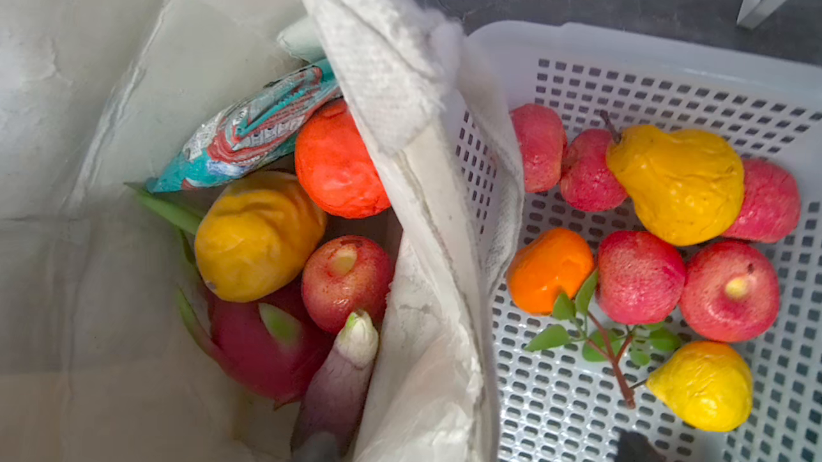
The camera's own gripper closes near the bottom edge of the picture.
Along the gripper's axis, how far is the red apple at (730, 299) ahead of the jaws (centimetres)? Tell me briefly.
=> Something like 15.8 cm.
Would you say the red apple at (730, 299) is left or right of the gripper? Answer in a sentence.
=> Pretty sure it's right.
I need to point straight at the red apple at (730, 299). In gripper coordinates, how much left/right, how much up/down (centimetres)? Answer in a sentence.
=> You'd move 16.5 cm right and 8.2 cm down.
